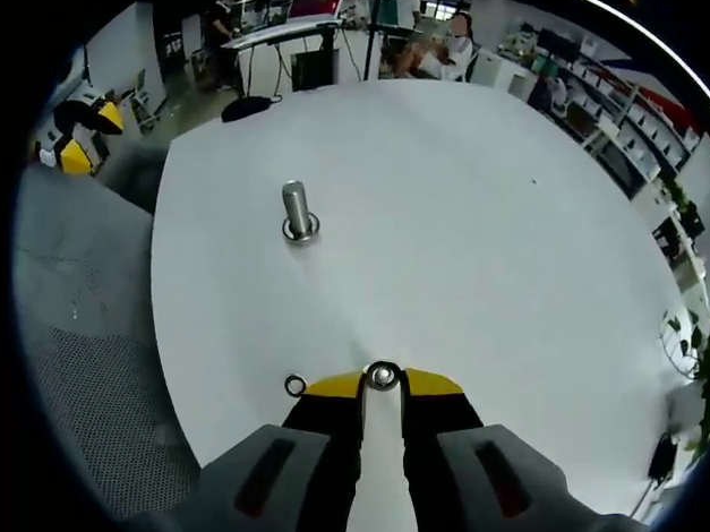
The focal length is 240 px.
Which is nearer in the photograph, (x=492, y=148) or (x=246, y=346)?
(x=246, y=346)

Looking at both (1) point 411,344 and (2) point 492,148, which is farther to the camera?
(2) point 492,148

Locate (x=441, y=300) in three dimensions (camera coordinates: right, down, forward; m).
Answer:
(0.080, 0.032, 0.211)

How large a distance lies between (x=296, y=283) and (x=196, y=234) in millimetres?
151

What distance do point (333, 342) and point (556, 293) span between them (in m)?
0.27

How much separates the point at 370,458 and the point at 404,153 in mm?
372

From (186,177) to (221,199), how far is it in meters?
0.12

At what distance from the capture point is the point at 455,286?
21.8 centimetres

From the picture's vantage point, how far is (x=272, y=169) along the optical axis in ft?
0.98

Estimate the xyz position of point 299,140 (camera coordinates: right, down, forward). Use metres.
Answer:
(-0.090, -0.196, 0.334)

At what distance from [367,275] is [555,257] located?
0.853 ft

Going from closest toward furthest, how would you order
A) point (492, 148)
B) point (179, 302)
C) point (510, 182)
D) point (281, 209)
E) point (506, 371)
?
point (506, 371) → point (179, 302) → point (281, 209) → point (510, 182) → point (492, 148)

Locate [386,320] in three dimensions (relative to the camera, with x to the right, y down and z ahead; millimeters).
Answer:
(27, 47, 201)

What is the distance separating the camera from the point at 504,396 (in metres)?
0.16

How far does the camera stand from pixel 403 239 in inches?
9.61

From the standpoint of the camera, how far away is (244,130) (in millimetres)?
362

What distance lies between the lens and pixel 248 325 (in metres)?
0.20

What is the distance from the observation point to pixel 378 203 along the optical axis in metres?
0.27

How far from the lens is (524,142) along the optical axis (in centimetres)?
40.1

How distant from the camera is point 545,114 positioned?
7.872ft

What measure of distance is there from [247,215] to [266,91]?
205.1 centimetres

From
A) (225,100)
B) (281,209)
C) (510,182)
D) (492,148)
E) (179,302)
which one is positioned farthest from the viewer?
(225,100)

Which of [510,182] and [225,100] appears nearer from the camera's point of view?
[510,182]
